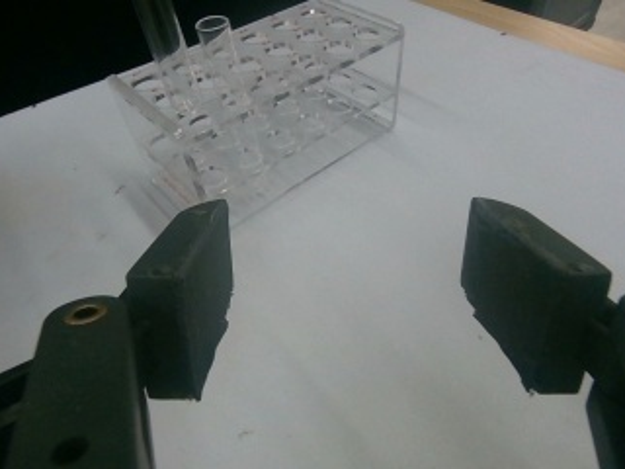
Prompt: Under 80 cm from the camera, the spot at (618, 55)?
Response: yes

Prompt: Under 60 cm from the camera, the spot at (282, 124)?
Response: yes

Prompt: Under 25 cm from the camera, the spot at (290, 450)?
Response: yes

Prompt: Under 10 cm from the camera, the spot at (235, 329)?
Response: no

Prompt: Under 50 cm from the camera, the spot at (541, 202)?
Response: yes

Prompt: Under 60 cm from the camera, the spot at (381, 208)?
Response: yes

